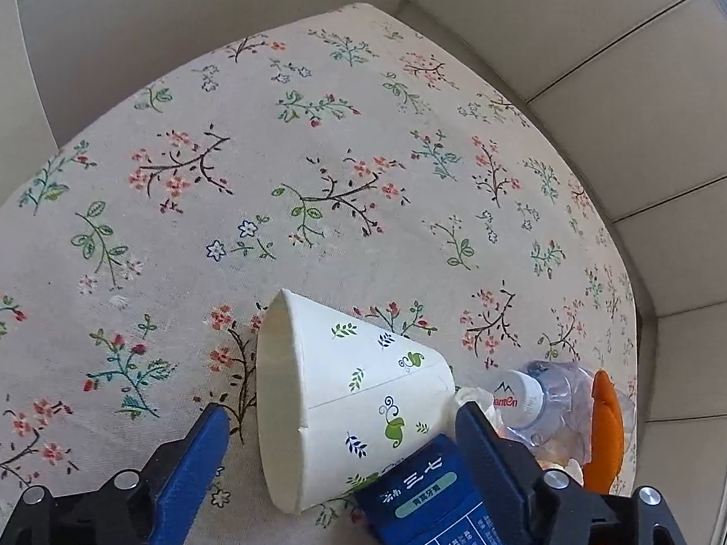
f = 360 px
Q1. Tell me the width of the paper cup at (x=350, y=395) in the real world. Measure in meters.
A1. 0.071 meters

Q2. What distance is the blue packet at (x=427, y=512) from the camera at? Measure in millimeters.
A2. 135 millimeters

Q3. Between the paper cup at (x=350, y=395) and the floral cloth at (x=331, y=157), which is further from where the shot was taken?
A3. the floral cloth

